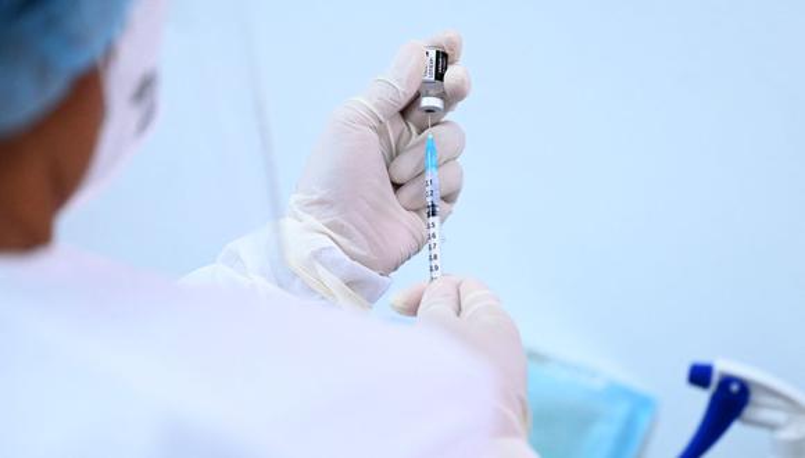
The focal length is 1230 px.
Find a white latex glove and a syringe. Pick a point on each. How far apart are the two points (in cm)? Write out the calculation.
White latex glove: pixel (375, 174), depth ≈ 68.4 cm
Syringe: pixel (432, 207), depth ≈ 66.9 cm
Difference in the image plane ≈ 3.7 cm
Depth difference = 68.4 - 66.9 = 1.5 cm
Straight-line distance = √(difference in the image plane² + depth difference²) = √(3.7² + 1.5²) = 4.0 cm
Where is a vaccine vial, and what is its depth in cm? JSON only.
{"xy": [433, 81], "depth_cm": 67.3}
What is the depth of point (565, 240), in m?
0.767
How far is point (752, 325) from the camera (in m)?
0.707
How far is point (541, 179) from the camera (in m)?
0.785
